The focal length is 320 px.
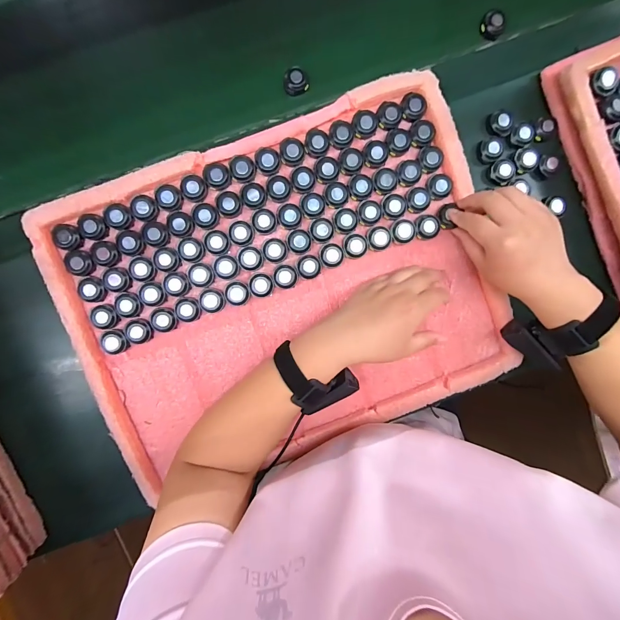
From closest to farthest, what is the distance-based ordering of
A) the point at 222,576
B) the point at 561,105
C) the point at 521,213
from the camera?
the point at 222,576 → the point at 521,213 → the point at 561,105

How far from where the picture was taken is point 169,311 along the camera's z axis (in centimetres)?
37.6

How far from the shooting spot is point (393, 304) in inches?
12.10

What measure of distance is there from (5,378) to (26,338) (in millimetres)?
52

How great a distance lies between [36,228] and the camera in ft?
1.17

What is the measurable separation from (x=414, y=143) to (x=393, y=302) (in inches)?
8.31

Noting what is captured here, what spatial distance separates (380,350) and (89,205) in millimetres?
353

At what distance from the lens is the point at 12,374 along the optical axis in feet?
1.34

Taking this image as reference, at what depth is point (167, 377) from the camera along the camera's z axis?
1.287 feet

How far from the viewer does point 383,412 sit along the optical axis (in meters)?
0.40

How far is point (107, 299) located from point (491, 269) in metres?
0.44

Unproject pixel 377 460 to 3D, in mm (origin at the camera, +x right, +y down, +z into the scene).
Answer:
(65, 146, 310)

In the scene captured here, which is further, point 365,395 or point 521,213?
point 365,395

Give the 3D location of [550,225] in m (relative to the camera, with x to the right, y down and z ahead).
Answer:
(0.243, -0.085, 0.323)

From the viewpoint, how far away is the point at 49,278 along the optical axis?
1.182 feet

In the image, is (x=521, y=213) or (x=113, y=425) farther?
(x=113, y=425)

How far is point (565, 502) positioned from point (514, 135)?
40.4cm

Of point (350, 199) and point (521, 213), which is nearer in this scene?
point (521, 213)

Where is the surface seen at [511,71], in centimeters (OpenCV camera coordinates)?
(25.8, -30.5, 40.9)

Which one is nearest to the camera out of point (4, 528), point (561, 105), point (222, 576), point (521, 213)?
point (222, 576)

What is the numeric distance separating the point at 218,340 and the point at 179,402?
92 mm

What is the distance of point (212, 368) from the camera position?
1.293ft

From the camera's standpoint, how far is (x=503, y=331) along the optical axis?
1.286ft
